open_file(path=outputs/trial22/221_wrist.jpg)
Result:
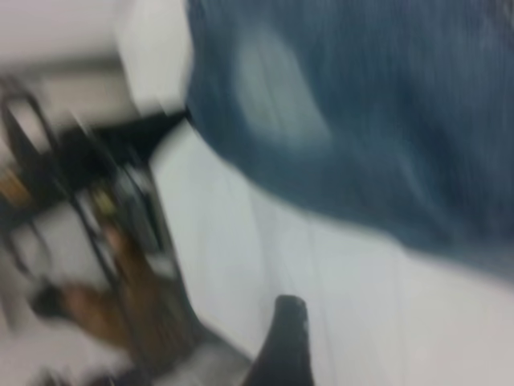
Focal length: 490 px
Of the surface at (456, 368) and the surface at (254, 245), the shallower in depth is the surface at (456, 368).
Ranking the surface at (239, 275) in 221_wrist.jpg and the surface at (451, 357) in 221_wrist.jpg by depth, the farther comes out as the surface at (239, 275) in 221_wrist.jpg.
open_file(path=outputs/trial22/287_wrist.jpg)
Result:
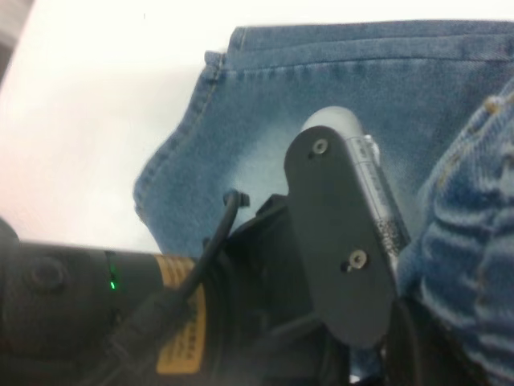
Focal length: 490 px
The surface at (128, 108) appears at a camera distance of 51.9 centimeters.
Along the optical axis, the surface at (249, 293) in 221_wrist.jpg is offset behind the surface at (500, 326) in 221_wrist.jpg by 35.4 centimeters.
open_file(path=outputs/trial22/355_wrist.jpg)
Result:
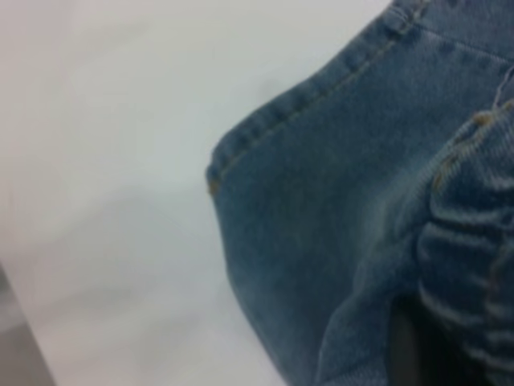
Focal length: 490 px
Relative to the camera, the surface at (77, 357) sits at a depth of 30.6 centimeters.
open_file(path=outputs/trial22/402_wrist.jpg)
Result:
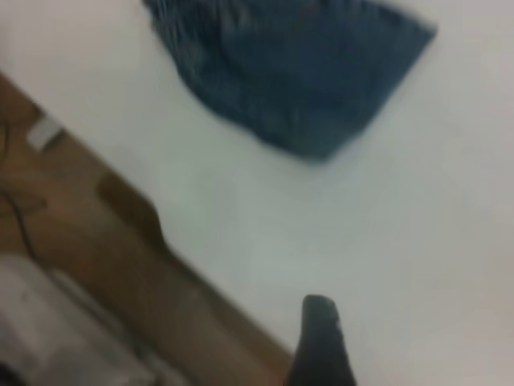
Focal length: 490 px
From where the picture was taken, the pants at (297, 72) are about 52.5 centimeters away.
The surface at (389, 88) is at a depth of 51.4 centimeters.
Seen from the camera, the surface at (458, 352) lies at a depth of 45.2 centimeters.
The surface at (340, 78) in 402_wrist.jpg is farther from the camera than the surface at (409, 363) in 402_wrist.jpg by 7.0 centimeters.
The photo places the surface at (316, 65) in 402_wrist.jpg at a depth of 52.7 centimeters.
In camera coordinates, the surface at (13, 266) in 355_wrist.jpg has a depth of 36.4 centimeters.
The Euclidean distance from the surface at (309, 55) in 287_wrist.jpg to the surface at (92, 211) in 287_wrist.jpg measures 31.4 centimeters.
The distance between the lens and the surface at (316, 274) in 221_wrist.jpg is 41.9 centimeters.
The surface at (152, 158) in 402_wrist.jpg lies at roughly 50.7 centimeters from the camera.
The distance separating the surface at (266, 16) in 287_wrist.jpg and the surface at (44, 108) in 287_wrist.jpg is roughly 38.3 centimeters.
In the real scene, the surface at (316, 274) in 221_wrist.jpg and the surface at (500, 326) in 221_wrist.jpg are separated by 18.7 centimeters, point to point.
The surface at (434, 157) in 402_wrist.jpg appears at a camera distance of 50.3 centimeters.
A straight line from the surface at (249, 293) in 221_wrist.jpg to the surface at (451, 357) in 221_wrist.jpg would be 33.2 centimeters long.
